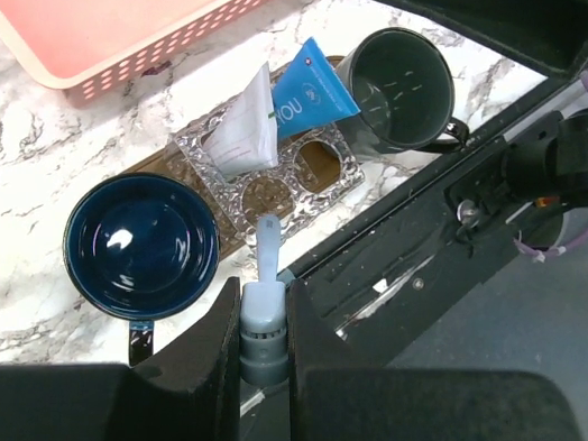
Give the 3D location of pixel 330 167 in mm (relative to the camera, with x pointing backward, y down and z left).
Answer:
(-310, -37, -25)

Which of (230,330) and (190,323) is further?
(190,323)

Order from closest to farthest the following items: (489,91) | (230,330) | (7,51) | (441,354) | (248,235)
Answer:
(230,330)
(248,235)
(7,51)
(441,354)
(489,91)

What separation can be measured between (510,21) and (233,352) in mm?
137

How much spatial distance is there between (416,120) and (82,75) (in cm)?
25.2

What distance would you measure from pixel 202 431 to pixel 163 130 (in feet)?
1.152

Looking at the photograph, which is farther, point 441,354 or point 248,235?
point 441,354

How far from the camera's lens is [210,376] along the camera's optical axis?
0.071 meters

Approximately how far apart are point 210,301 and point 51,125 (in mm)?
192

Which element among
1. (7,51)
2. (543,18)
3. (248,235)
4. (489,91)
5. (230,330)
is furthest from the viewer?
(489,91)

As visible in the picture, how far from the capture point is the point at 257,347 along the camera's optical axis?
4.29 inches

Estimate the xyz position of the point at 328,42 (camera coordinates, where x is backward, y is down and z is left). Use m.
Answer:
(-0.434, -0.174, -0.033)

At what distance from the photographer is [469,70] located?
498 mm

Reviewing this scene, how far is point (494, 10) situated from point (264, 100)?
10.4 cm

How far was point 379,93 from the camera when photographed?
1.338 ft

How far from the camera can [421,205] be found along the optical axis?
468 mm

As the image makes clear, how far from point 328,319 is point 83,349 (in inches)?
8.51

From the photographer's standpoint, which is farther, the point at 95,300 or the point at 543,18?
the point at 95,300

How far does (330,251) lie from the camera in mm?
429

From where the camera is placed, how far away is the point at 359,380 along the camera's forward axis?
3.4 centimetres

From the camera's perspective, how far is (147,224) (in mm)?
336

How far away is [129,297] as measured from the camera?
0.970 feet

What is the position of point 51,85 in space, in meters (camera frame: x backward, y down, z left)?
(-0.270, -0.083, 0.150)
